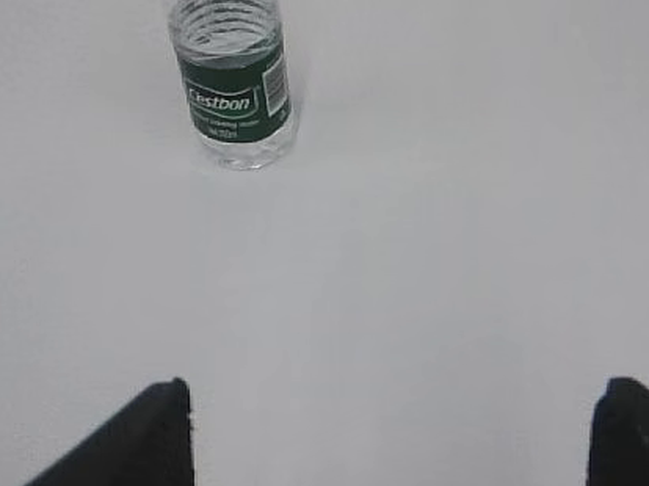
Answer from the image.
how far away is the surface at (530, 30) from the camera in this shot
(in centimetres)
53.6
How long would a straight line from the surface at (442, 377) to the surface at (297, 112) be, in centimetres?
20.8
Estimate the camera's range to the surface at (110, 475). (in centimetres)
8.8
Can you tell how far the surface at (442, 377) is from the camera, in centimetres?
37.0
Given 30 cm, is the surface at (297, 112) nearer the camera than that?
Nope
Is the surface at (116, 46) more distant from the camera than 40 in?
Nope
